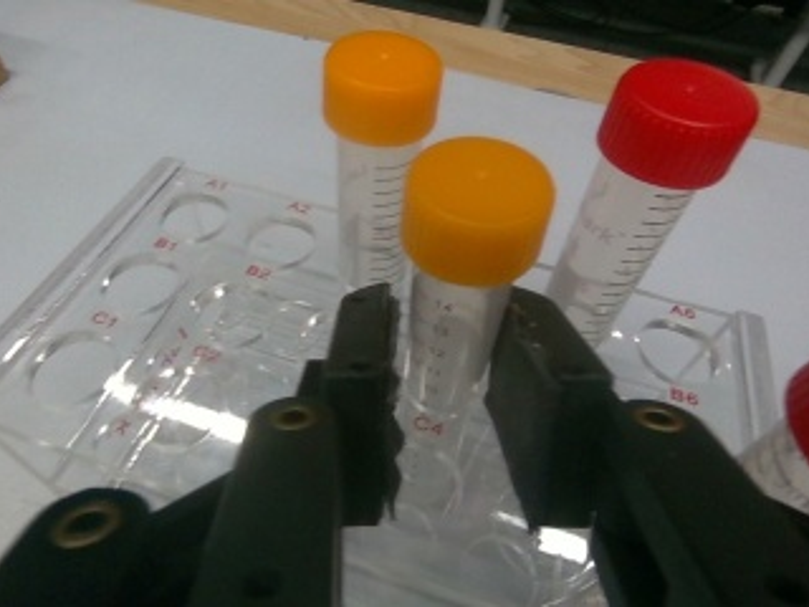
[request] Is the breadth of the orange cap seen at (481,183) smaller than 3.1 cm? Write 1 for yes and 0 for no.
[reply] 1
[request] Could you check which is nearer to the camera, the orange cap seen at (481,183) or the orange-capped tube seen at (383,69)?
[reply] The orange cap.
